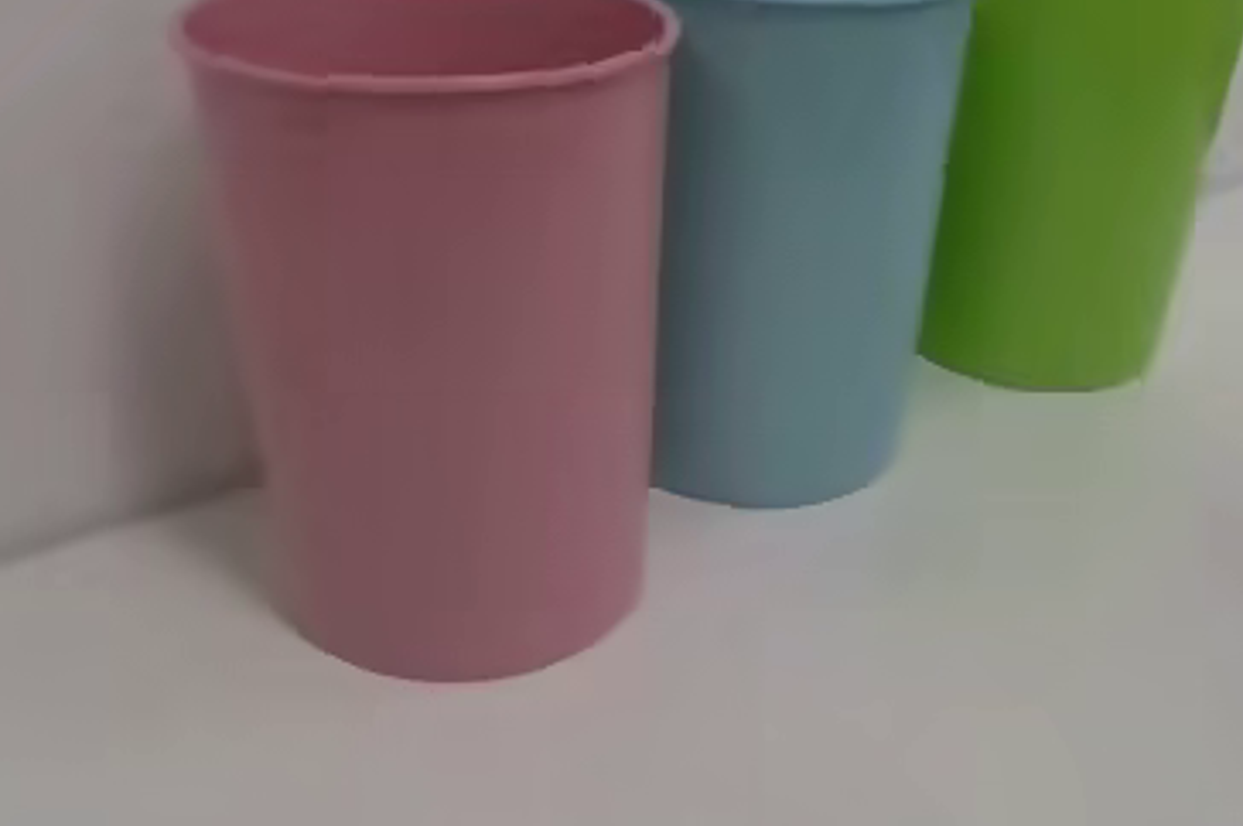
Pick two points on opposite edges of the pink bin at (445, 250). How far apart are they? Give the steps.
True size: about 14.3 cm
Edge pixels: (237, 322), (653, 322)
Size in the image = 653 - 237 = 416 px
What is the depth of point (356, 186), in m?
0.39
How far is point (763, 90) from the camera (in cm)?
50.4
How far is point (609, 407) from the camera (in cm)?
47.7
